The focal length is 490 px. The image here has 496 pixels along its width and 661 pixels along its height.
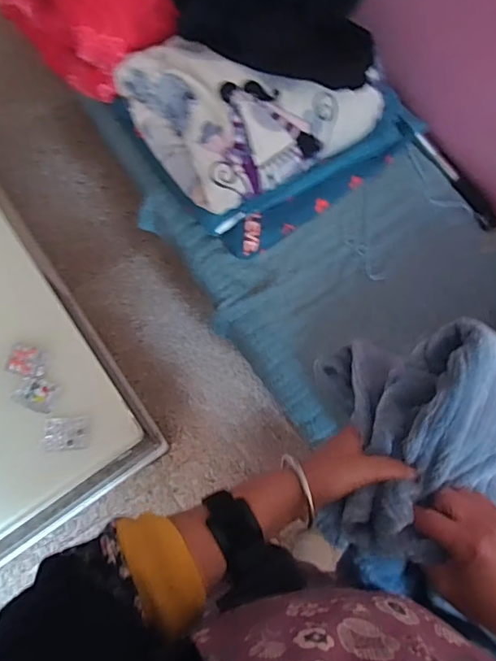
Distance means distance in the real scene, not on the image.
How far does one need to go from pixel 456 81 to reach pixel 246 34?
43.6 centimetres

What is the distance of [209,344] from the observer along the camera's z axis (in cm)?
136.8

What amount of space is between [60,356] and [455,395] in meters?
0.695

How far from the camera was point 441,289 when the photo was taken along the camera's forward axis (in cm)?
102.7

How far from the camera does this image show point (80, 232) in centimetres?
140.2

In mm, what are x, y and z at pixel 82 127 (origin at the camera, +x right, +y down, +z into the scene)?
(-490, -601, 1463)

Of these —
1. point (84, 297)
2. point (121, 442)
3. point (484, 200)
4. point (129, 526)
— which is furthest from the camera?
point (84, 297)

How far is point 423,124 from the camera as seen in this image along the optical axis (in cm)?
110.9

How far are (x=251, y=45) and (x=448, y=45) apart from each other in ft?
1.297

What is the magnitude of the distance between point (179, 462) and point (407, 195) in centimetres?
85.3

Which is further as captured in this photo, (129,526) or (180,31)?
(180,31)

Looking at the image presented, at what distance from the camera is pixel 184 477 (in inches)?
49.83

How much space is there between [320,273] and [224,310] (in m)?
0.219

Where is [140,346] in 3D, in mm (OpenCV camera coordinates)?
(-298, 45, 1359)

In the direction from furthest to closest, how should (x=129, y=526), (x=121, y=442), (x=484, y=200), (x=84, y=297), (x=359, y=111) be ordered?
(x=84, y=297)
(x=484, y=200)
(x=359, y=111)
(x=121, y=442)
(x=129, y=526)

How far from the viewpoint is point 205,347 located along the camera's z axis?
1364 millimetres

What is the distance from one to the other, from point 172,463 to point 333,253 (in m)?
0.670

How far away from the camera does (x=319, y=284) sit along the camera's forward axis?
1.032 metres

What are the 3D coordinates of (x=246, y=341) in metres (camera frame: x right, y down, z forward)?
(-0.003, 0.024, 1.033)

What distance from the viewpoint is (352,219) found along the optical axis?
1.071 meters

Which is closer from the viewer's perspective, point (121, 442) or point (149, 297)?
point (121, 442)

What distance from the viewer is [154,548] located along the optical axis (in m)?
0.356

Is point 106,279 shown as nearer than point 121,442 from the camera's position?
No
